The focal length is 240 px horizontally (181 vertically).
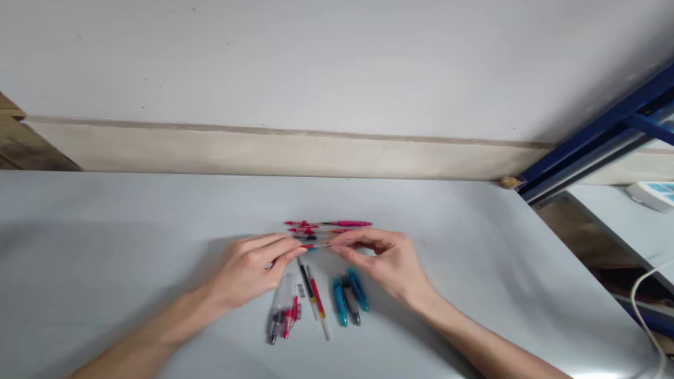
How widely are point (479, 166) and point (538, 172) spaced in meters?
0.12

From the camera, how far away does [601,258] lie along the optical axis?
1.06 m

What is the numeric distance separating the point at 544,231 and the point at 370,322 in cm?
38.2

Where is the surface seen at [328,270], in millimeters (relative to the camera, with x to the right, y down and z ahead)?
(-13, 150, 357)

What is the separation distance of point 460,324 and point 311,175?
355 mm

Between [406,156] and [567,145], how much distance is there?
0.27 metres

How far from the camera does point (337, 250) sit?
12.01 inches

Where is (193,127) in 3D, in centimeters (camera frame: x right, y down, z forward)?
(-25.3, -14.6, 39.8)

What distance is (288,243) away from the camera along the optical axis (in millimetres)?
294

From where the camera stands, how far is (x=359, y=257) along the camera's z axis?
29.1 centimetres

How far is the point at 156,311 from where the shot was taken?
0.28 metres

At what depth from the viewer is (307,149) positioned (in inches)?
16.88

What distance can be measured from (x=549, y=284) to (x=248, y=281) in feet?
1.81

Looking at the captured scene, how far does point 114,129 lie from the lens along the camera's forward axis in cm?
38.6

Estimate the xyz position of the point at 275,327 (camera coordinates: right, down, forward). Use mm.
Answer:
(-72, 210, 301)

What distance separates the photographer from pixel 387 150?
439 millimetres

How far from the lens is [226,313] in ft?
0.91
